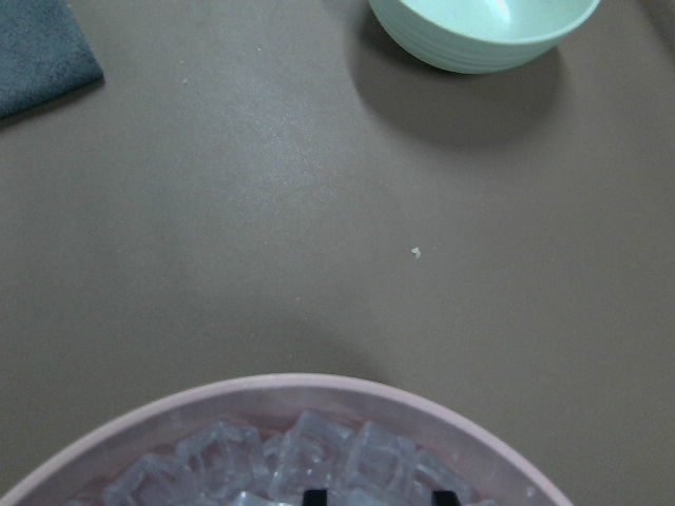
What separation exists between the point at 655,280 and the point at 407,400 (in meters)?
0.199

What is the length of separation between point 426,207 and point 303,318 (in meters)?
0.091

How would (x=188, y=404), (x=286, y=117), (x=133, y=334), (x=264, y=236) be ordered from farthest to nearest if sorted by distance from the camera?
(x=286, y=117)
(x=264, y=236)
(x=133, y=334)
(x=188, y=404)

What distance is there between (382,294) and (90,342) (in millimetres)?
139

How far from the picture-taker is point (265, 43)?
284mm

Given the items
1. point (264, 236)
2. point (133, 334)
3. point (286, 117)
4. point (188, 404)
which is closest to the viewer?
point (188, 404)

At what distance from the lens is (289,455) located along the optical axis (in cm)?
16.1

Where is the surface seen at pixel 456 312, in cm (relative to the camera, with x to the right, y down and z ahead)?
(6.0, 3.1, 24.9)

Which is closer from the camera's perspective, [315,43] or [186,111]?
[186,111]

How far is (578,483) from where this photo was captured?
0.757ft

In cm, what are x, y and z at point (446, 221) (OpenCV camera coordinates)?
(5.8, -1.6, 26.4)

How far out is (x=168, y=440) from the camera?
5.82 inches

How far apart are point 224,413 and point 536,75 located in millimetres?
270

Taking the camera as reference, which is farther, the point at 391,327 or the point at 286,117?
the point at 286,117

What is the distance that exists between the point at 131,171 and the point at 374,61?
15.2 centimetres

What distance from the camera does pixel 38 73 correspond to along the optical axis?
247 millimetres

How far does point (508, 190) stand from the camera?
0.900ft

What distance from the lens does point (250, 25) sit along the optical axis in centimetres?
28.6

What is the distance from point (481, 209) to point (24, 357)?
0.773 feet

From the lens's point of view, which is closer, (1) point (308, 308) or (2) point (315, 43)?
(1) point (308, 308)

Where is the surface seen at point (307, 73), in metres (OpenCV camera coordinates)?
(-0.018, -0.103, 0.281)

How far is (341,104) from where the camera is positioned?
27.7cm

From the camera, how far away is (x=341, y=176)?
264 millimetres
